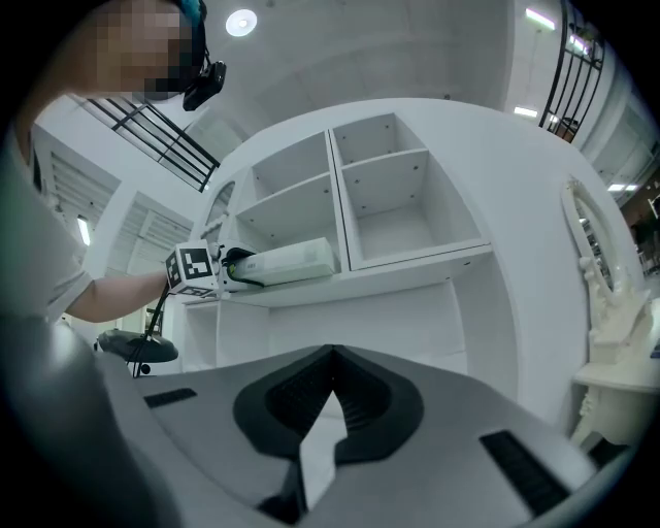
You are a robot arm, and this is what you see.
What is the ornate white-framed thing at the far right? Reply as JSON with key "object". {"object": "mirror"}
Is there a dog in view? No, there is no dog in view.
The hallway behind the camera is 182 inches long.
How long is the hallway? 182 inches
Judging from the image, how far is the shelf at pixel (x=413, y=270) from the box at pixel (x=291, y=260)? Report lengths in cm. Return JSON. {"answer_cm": 23.9}
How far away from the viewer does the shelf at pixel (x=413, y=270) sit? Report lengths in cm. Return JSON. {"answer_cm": 28.2}
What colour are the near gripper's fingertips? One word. Black
